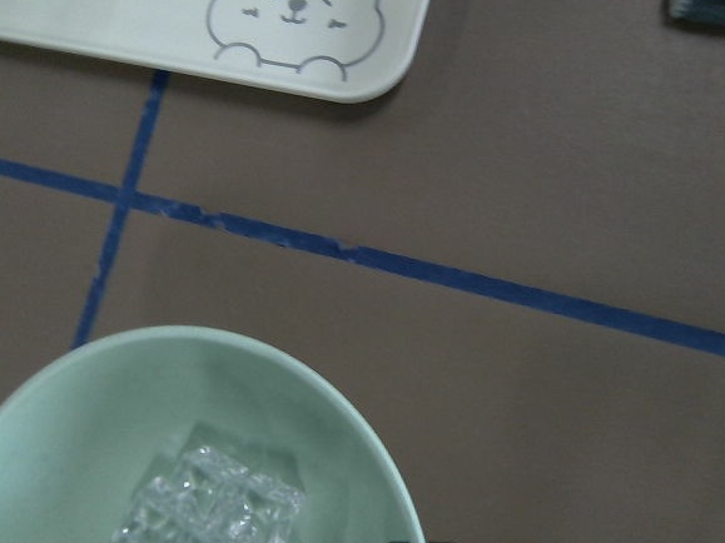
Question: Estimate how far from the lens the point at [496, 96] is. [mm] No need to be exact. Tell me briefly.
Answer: About 287 mm from the camera.

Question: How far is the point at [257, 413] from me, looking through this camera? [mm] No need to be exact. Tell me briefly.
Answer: About 195 mm from the camera.

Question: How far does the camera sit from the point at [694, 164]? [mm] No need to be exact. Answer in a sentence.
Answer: I'd say 266 mm.

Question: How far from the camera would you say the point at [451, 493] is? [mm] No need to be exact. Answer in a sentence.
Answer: That's 275 mm.

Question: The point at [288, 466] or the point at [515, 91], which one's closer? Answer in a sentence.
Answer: It's the point at [288, 466].

